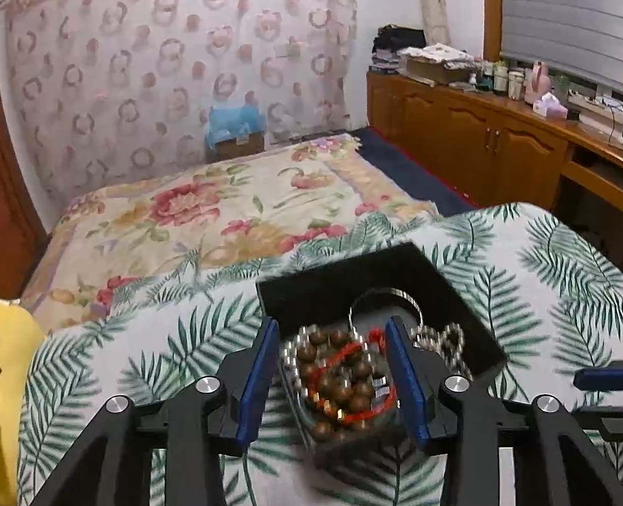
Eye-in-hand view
### Tell me the distance from the viewpoint to pixel [137, 150]. Answer in centimeters. Roughly is fine.
169cm

### If you stretched a string from pixel [137, 150] straight to pixel [496, 184], how long would it be? Answer in centimeters. Roughly is fine.
205cm

### What distance is there between pixel [374, 67] and pixel [567, 191]? Answer in centimeters. Roughly is fine.
154cm

### Camera distance of pixel [367, 195]? Answer in centimeters. Roughly is fine.
98cm

### Do you think pixel [374, 67] or pixel [455, 496] is closer to the camera?
pixel [455, 496]

